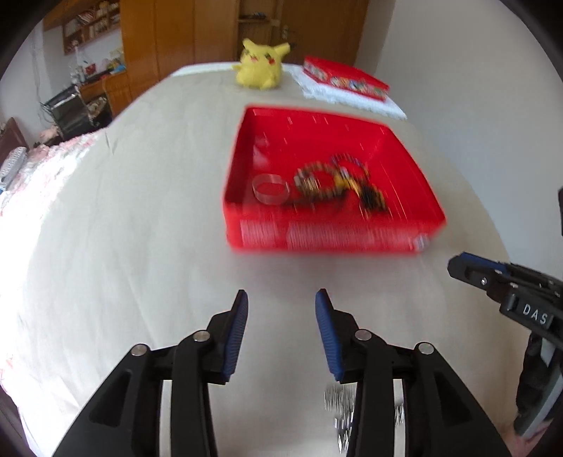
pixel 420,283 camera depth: 23.0 cm.
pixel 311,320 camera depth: 19.7 cm.
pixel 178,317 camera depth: 18.2 cm.
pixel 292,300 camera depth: 20.6 cm.
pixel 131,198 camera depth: 25.3 cm.
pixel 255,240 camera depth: 20.7 cm.
